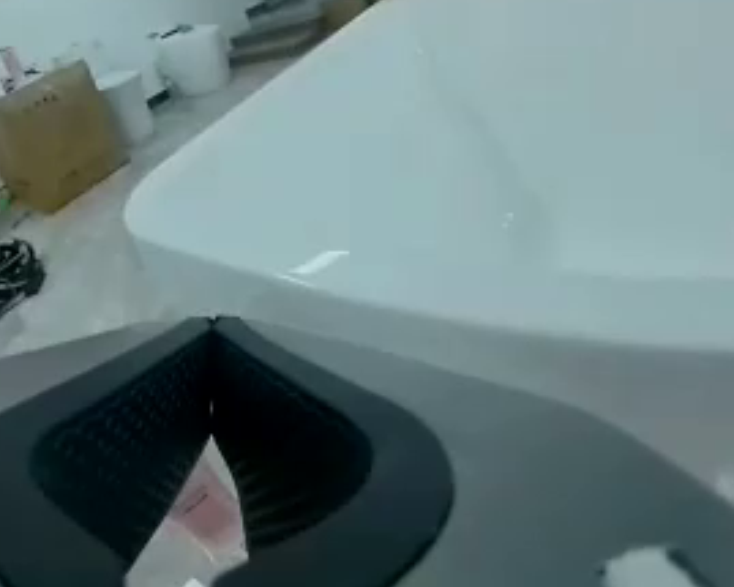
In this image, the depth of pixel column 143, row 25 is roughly 2.17 m.
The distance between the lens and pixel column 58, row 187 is 1.52 m.
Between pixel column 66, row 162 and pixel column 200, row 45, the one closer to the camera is pixel column 66, row 162.
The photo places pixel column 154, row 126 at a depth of 2.09 m.
